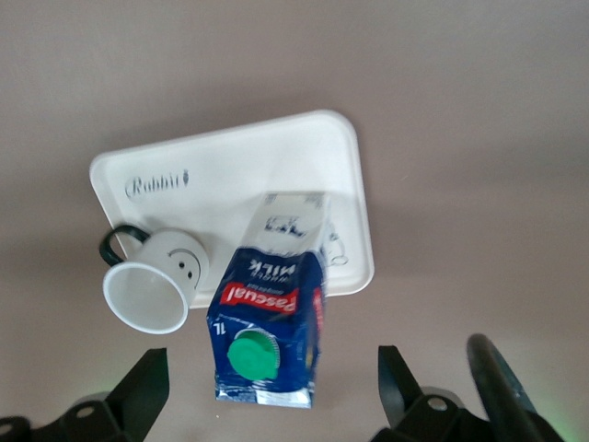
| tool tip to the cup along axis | 25.6 centimeters |
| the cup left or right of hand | Left |
